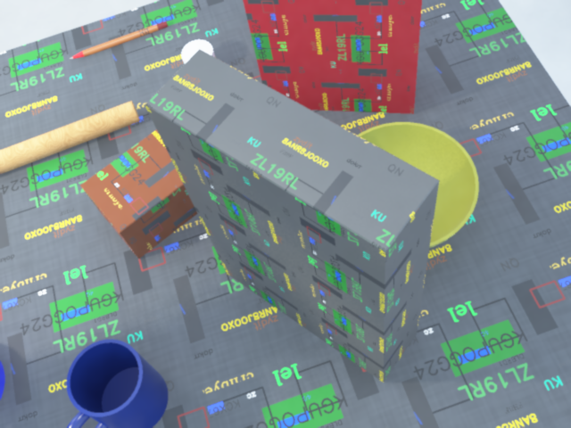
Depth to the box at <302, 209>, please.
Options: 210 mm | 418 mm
418 mm

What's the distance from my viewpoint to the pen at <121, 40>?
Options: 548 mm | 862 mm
862 mm

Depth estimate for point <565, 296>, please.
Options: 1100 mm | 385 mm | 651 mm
651 mm

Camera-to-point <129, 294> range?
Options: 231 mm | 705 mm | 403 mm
705 mm

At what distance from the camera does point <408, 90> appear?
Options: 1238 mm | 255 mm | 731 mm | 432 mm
731 mm

